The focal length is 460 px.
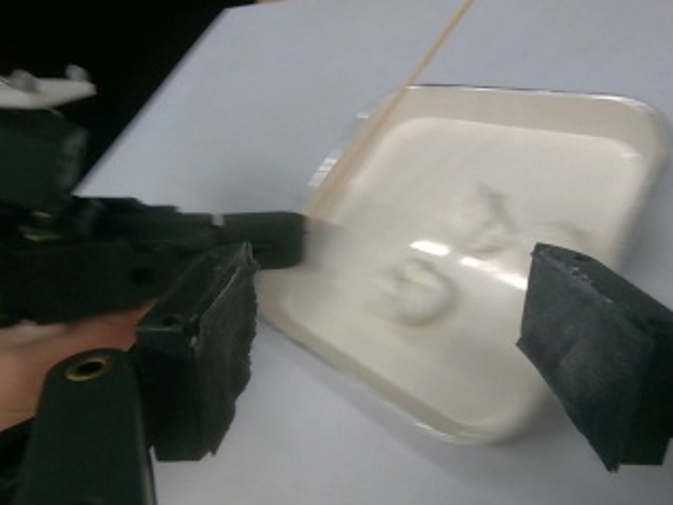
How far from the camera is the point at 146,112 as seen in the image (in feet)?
1.577

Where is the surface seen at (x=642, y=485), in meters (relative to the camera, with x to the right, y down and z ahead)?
(0.087, 0.066, 0.127)

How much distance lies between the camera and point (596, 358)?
7.7 centimetres

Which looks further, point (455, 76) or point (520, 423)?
point (455, 76)

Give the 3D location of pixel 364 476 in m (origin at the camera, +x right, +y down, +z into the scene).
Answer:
(0.011, 0.086, 0.174)

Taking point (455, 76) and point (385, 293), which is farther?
point (455, 76)

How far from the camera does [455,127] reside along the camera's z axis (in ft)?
0.789

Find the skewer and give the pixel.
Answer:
[394, 99]

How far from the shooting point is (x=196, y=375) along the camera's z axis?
7.0cm

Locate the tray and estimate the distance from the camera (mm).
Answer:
(486, 415), 161 mm

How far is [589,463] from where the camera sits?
0.461 feet

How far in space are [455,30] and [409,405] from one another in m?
0.235

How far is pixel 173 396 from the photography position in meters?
0.070

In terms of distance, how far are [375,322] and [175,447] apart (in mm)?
139

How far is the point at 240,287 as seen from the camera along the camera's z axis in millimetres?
92

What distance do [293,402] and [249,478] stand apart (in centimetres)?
3.7

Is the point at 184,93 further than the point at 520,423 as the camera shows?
Yes

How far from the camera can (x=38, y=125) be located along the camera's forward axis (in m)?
0.164

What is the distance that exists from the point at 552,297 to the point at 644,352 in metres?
0.026
